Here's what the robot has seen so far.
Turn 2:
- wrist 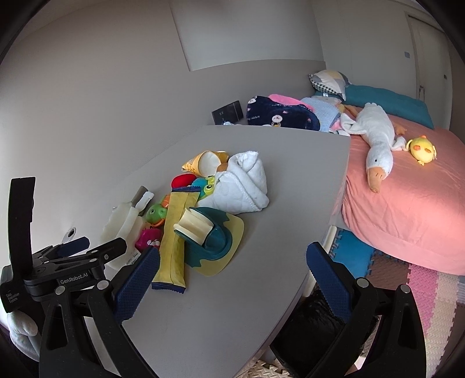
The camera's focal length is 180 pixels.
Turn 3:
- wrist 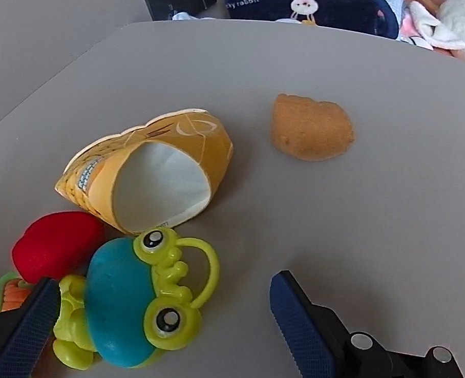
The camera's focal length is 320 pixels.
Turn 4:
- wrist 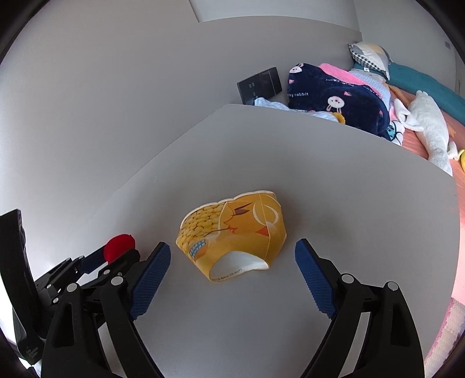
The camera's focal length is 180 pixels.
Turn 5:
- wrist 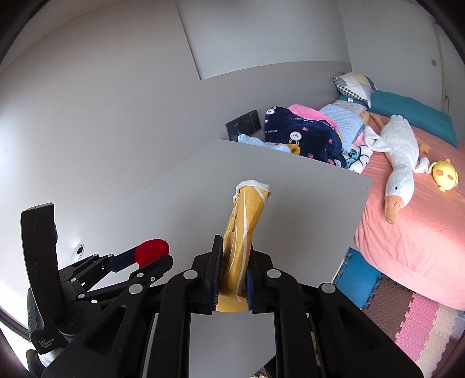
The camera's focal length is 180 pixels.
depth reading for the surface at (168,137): 47.8 centimetres.
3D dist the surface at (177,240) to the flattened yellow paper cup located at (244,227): 24.3 centimetres.
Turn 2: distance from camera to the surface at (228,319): 14.1 centimetres.
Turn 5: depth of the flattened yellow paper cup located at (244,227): 9.3 centimetres.
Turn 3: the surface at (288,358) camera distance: 10.6 centimetres.
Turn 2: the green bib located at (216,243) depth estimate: 19.3 centimetres.
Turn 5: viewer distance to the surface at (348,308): 5.0 centimetres.
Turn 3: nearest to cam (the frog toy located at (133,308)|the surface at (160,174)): The frog toy located at (133,308).
